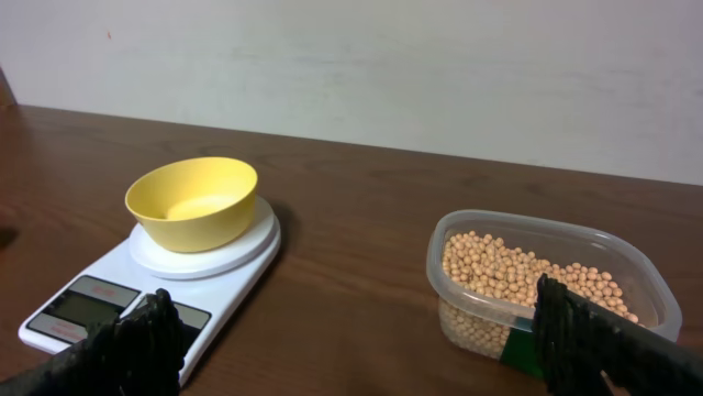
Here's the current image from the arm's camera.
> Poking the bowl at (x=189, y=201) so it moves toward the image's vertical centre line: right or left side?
left
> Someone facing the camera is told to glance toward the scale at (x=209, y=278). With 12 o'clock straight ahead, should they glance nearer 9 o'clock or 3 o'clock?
3 o'clock
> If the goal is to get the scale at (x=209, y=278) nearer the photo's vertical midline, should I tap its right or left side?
left
